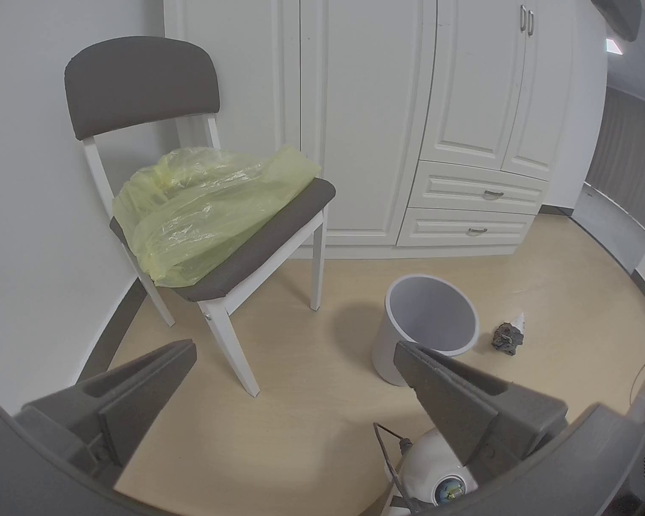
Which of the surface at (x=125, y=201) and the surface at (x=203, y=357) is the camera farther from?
the surface at (x=203, y=357)
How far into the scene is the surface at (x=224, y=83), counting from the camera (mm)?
around 467 millimetres
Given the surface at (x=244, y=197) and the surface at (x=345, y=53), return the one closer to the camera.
the surface at (x=244, y=197)
